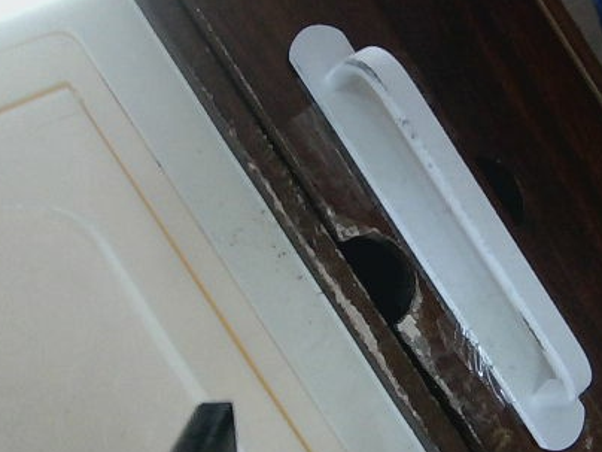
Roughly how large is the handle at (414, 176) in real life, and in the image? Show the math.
Actual size ≈ 20.4 cm
Edges: (318, 25), (578, 434)
Size in the image = √((578 - 318)² + (434 - 25)²) = 485 px
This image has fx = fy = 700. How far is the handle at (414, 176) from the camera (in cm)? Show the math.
Depth = focal length × actual size / size in the image = 700 × 20.4 / 485 = 29.4 cm
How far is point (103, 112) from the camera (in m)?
0.26
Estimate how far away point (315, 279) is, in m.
0.28
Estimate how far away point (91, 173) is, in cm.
24.9
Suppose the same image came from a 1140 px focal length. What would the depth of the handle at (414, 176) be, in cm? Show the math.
Depth = focal length × actual size / size in the image = 1140 × 20.4 / 485 = 48.0 cm
